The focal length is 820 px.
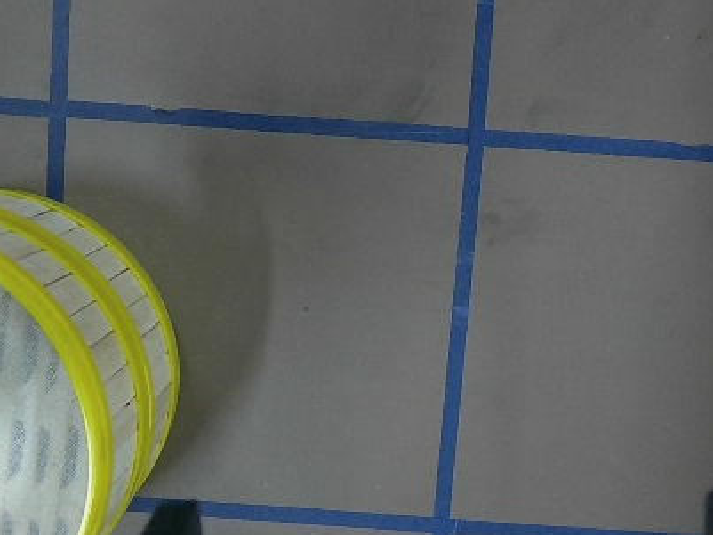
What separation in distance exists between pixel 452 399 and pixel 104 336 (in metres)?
0.209

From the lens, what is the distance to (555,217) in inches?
18.87

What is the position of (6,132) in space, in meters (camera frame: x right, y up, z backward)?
(-0.205, 0.079, -0.486)

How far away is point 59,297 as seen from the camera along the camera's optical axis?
39.4cm

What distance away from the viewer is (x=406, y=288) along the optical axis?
491 millimetres

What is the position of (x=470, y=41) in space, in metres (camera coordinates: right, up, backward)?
(0.065, 0.130, -0.463)

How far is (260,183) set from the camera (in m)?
0.484

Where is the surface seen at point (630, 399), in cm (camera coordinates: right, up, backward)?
(16.6, -7.9, -49.7)

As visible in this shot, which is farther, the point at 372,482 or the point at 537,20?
the point at 372,482

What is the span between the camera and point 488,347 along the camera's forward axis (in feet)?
1.626

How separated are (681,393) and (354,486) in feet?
0.677

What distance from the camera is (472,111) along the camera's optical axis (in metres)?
0.470

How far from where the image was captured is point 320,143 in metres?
0.478

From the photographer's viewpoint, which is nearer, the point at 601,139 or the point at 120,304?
the point at 120,304

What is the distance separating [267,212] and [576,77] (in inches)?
7.75

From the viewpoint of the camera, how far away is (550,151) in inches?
18.59

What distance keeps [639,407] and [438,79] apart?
0.762 ft

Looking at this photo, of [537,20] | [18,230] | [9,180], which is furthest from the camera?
[9,180]

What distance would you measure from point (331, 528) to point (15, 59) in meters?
0.339

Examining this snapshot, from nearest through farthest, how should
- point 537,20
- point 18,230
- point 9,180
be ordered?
point 18,230
point 537,20
point 9,180

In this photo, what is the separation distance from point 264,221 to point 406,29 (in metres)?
0.140

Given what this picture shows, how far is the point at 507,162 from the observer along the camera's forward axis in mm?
474

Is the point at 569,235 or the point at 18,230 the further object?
the point at 569,235
